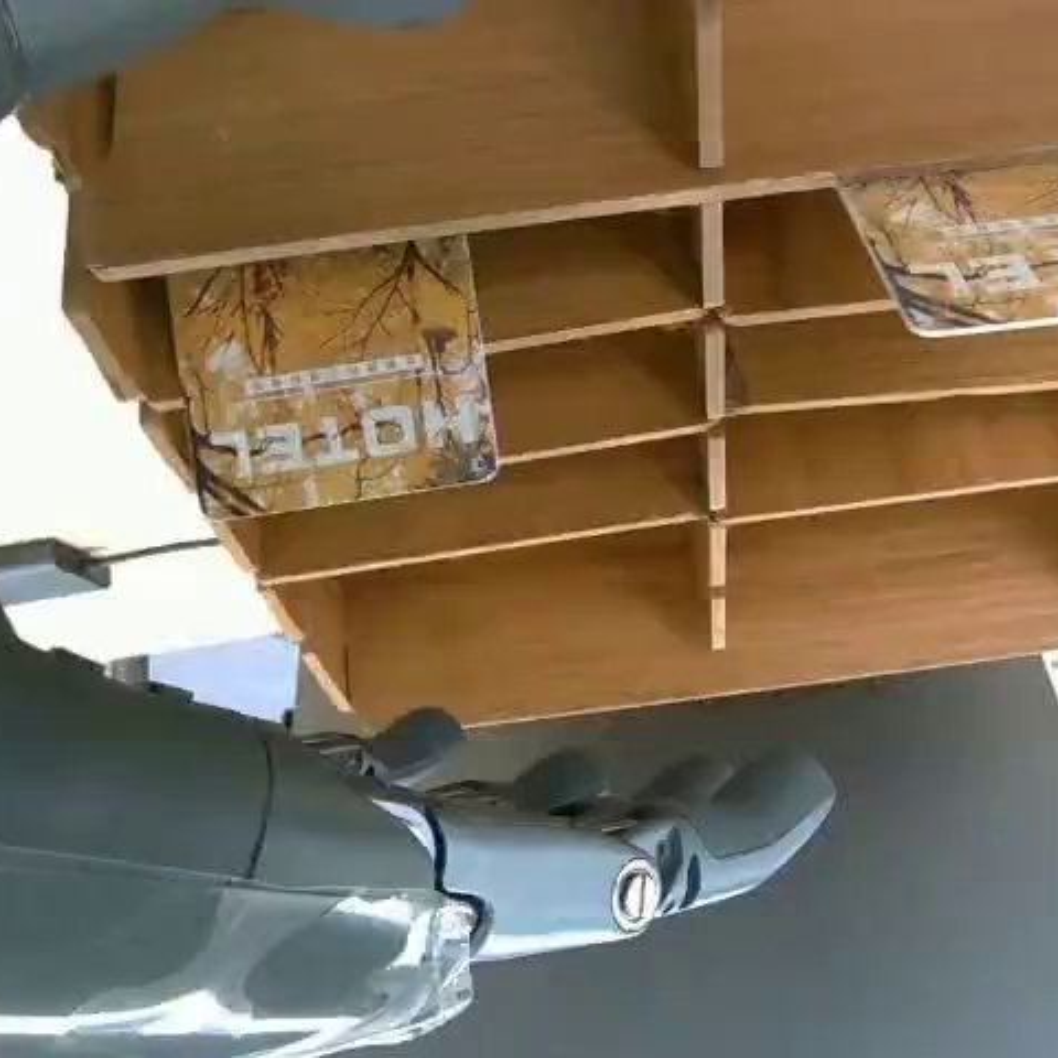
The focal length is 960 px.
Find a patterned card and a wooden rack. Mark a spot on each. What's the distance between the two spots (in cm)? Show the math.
Patterned card: pixel (329, 342), depth ≈ 16.5 cm
Wooden rack: pixel (810, 497), depth ≈ 20.8 cm
Gap in the image plane ≈ 9.7 cm
Depth gap = 20.8 - 16.5 = 4.3 cm
Total distance = sqrt(gap in the image plane^2 + depth gap^2) = sqrt(9.7^2 + 4.3^2) = 10.6 cm
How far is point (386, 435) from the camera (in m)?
0.163
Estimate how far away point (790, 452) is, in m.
0.211
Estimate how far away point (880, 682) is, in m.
0.311
